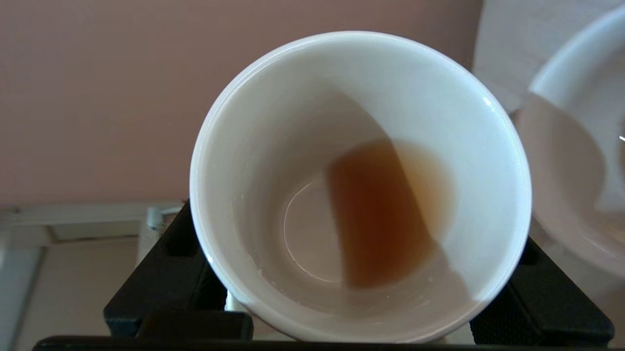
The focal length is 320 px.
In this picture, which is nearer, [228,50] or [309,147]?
[309,147]

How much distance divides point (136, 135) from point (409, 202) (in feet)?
0.983

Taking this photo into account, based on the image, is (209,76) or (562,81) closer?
(562,81)

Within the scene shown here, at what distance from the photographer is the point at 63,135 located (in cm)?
30.2

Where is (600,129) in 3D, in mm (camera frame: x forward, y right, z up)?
(147, 134, 24)

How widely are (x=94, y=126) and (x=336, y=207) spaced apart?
277 mm

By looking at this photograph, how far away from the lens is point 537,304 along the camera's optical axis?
0.080 m

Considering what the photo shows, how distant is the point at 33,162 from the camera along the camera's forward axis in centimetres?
31.2

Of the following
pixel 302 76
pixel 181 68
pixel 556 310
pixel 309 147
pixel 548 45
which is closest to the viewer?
pixel 556 310

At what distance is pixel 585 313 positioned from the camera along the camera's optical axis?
0.077 metres

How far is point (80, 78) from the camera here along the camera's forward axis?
26.8cm

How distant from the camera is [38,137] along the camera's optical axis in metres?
0.295

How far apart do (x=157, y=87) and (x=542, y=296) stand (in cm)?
31.8

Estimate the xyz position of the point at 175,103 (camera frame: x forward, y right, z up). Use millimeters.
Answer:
(313, -136, 76)

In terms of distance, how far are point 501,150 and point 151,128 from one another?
1.069 ft

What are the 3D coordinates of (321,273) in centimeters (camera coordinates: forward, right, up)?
(14.6, 0.4, -4.3)

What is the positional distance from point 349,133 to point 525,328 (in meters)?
0.090

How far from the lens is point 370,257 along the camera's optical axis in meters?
0.140

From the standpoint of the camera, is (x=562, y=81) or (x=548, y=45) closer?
(x=562, y=81)

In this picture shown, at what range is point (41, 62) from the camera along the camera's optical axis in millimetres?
250

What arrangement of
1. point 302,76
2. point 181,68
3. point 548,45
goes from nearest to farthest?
point 302,76, point 548,45, point 181,68

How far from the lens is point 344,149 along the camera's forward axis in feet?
0.475

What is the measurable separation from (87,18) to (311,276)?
0.838 feet
